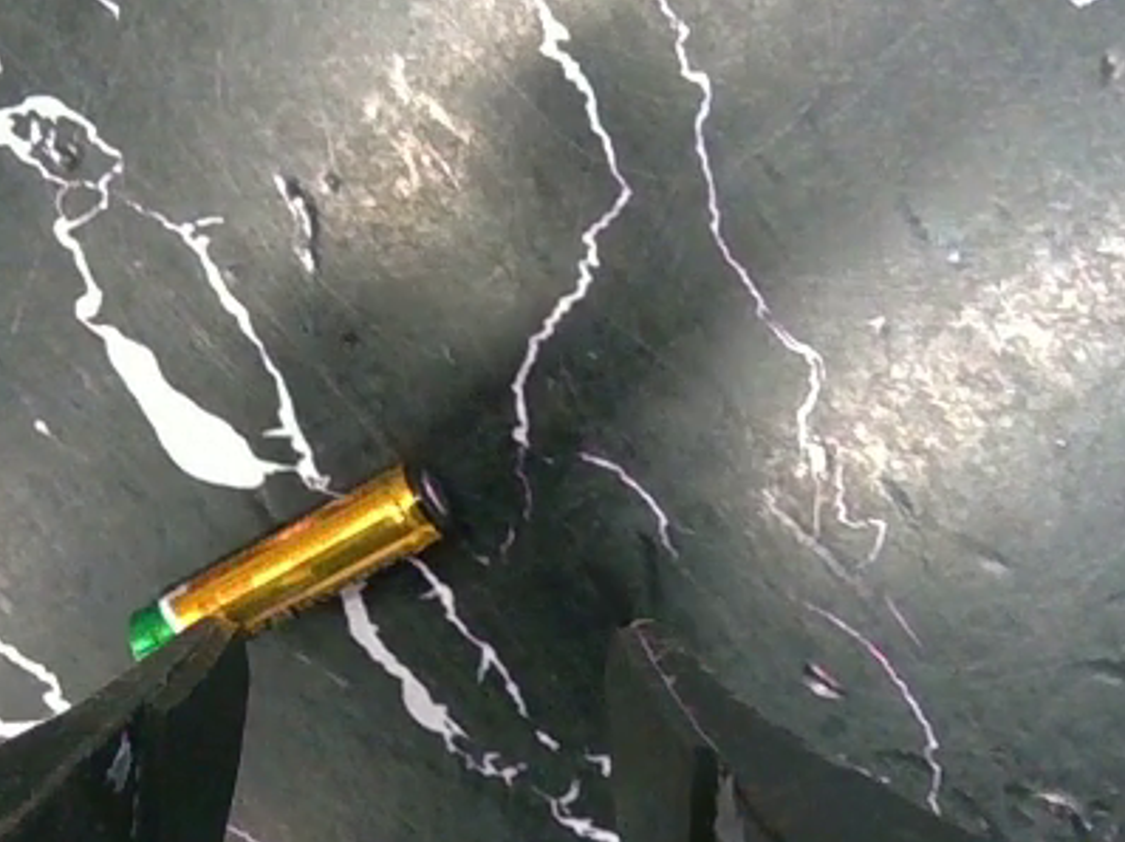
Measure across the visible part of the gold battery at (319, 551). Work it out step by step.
True size ≈ 4.6 cm
Endpoints: (131, 646), (440, 491)
Size in the image = sqrt((440 - 131)^2 + (646 - 491)^2) = 346 px
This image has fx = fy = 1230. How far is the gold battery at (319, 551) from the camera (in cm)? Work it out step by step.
Distance from the camera = focal length * true size / size in the image = 1230 * 4.6 / 346 = 16.4 cm
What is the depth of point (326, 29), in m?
0.138
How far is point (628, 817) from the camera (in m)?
0.130
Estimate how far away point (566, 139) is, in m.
0.140
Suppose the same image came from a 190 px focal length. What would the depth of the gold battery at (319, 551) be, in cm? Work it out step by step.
Distance from the camera = focal length * true size / size in the image = 190 * 4.6 / 346 = 2.5 cm
